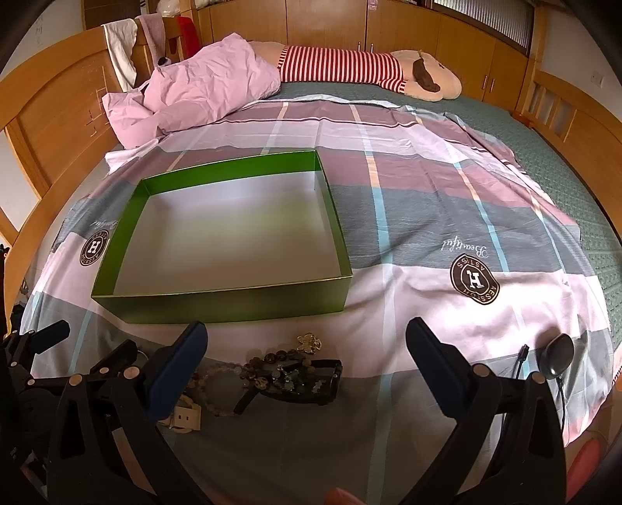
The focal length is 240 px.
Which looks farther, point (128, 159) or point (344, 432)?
point (128, 159)

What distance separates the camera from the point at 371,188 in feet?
1.20

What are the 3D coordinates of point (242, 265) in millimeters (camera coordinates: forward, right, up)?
(283, -78, -15)

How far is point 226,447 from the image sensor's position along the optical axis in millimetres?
160

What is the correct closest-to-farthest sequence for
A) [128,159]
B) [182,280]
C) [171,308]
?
[171,308], [182,280], [128,159]

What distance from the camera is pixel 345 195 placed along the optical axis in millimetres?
354

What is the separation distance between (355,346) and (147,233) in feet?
1.09

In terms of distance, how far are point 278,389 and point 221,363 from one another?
0.235 ft

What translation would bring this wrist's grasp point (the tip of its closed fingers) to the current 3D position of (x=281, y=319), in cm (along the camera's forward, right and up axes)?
(11.4, -2.8, -3.3)

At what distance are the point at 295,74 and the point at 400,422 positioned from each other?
1.07 meters

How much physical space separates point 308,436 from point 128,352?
16.6 centimetres

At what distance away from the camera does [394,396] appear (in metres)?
0.19

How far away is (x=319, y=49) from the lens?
29.15 inches

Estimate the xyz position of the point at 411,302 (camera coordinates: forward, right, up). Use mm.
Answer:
(247, 116, -55)

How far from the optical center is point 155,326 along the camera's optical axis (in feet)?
0.77

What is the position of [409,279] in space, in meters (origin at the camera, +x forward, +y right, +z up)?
(0.265, 0.120, -0.031)

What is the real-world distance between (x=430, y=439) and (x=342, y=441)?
3.43 inches

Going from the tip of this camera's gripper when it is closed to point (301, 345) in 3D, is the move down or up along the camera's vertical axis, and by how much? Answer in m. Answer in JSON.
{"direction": "down", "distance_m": 0.055}

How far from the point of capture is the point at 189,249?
0.30 m

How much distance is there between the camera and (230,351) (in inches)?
8.73

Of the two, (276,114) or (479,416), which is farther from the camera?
(276,114)

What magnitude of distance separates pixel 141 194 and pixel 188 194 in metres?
0.08

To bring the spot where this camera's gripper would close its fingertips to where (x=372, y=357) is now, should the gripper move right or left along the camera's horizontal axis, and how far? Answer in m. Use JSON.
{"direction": "right", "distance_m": 0.063}

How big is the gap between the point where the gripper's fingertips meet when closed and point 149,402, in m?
0.09

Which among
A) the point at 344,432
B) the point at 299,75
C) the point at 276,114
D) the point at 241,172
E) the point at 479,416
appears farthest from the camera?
the point at 299,75

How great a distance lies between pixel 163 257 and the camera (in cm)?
29.1
